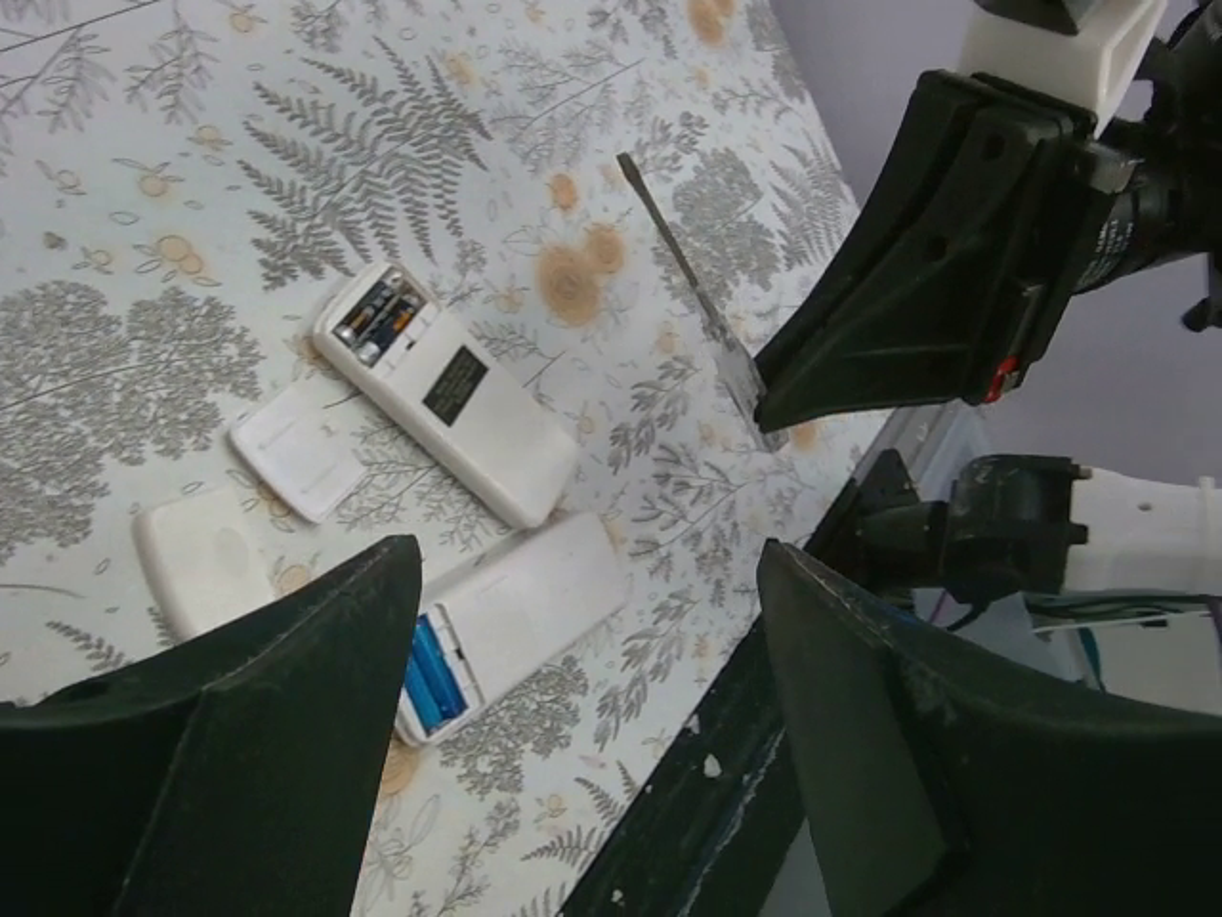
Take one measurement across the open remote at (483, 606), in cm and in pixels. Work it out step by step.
Physical size ≈ 5.7 cm
Endpoints: (456, 570), (533, 672)
Size in the image = √((533 - 456)² + (672 - 570)²) = 128 px
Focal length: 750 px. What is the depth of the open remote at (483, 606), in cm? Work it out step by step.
Depth = focal length × physical size / size in the image = 750 × 5.7 / 128 = 33.4 cm
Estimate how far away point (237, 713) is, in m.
0.074
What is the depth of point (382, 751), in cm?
12.5
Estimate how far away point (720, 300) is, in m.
0.501
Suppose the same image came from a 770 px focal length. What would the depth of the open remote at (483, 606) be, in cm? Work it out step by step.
Depth = focal length × physical size / size in the image = 770 × 5.7 / 128 = 34.3 cm
